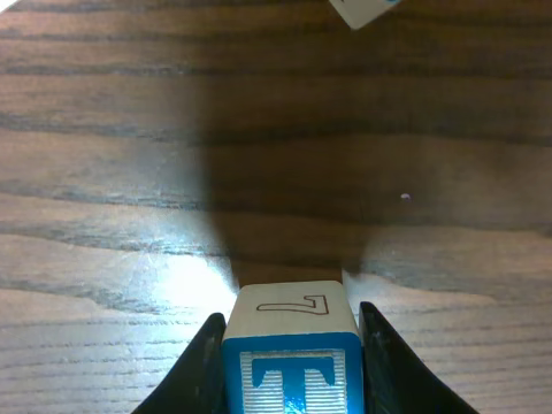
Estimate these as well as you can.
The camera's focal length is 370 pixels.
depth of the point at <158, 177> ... 10.0 cm.
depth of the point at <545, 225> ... 10.3 cm.
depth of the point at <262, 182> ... 10.0 cm.
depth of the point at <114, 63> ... 9.1 cm.
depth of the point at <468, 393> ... 12.2 cm.
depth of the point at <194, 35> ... 8.9 cm.
